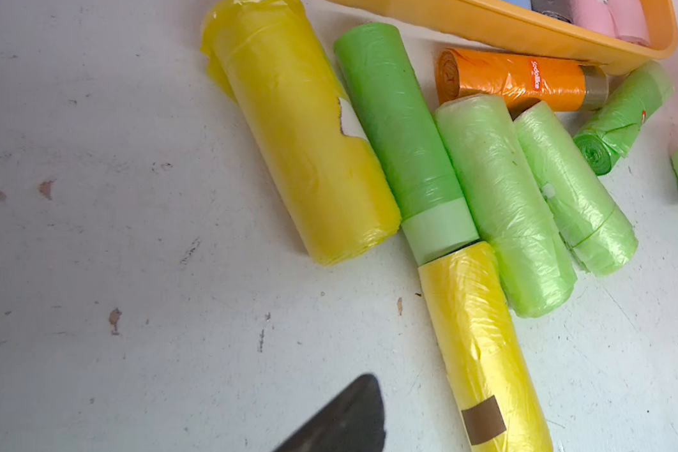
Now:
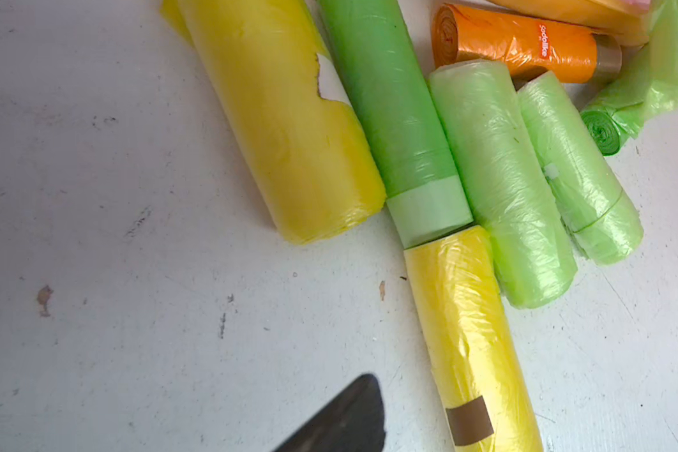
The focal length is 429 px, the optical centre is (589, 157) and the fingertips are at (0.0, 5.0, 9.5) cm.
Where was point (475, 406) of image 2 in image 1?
[488, 406]
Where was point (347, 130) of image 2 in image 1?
[366, 162]
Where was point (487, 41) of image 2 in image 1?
[485, 78]
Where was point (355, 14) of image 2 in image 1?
[369, 62]
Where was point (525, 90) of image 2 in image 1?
[520, 119]
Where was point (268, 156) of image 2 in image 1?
[299, 187]
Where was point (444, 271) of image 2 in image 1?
[455, 282]
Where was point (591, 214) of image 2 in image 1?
[587, 227]
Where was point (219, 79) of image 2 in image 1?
[257, 124]
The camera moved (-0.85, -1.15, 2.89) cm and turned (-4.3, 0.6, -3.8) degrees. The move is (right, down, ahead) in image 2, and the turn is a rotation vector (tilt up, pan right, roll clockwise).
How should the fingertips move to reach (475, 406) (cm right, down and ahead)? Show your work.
In image 1: (488, 406)
Lens distortion: small
With the camera's turn undone = (488, 406) rotated by (4.3, -0.6, 3.8) degrees = (473, 358)
Parallax in y = 358 − 406 = -48 px
Pixels from centre = 358 − 157 = 201 px
Depth = (focal length × move down − pixels from centre × move ahead) ÷ parallax = (429 × (-1.15) − 201 × 2.89) ÷ (-48) = (-493.35 − 580.89) ÷ (-48) = -1074.24 ÷ (-48) = 22.4 cm
Right of the camera ≈ -5.9 cm
Down from the camera ≈ 12.3 cm
From the fingertips = (right, down, depth) − fingertips = (-5.9, 12.3, 22.4) − (0.0, 5.0, 9.5) = (-5.9, 7.3, 12.9) cm
If I closed now, would that point be between the fingertips? no
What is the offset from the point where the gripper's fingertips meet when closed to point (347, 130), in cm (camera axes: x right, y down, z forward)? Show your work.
In image 1: (366, 162)
Lens distortion: small, but non-square pixels can throw off triangulation
Depth ≈ 21.2 cm
Right of the camera = (x − centre x) × depth ÷ focal length = (347 − 589) × 21.2 ÷ 429 = -12.0 cm
Down from the camera = (y − centre y) × depth ÷ focal length = (130 − 157) × 21.2 ÷ 429 = -1.3 cm
From the fingertips = (right, down, depth) − fingertips = (-12.0, -1.3, 21.2) − (0.0, 5.0, 9.5) = (-12.0, -6.3, 11.7) cm
If I closed now, would that point be between the fingertips? no
